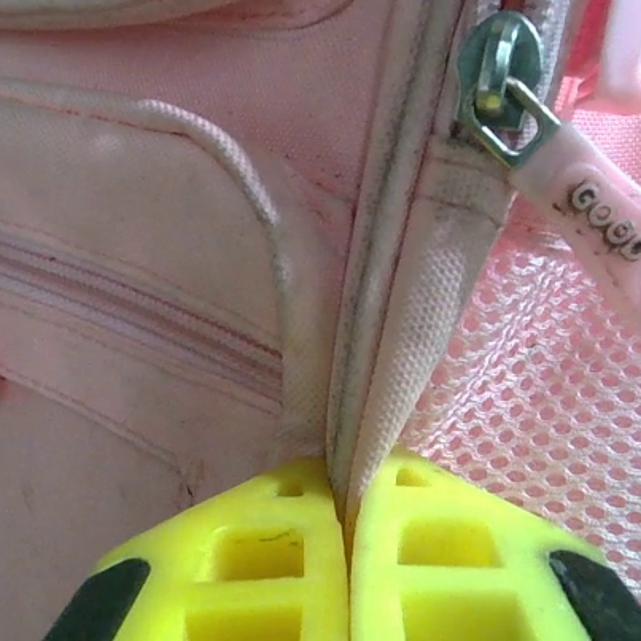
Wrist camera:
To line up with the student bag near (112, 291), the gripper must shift left.
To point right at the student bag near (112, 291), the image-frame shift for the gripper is up.
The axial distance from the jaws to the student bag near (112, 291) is 22 mm.
